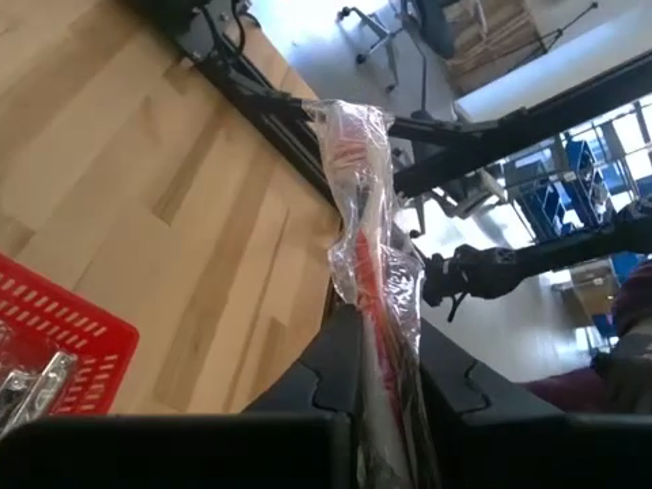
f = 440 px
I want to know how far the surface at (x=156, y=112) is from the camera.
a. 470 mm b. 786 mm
a
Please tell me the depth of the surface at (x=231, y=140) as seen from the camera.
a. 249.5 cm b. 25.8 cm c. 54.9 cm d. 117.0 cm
c
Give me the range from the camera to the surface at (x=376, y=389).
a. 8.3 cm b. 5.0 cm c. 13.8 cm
a
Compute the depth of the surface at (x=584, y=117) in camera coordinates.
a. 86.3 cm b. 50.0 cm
b
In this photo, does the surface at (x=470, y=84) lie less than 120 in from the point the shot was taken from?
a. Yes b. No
b
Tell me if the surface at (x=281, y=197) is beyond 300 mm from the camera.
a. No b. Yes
b
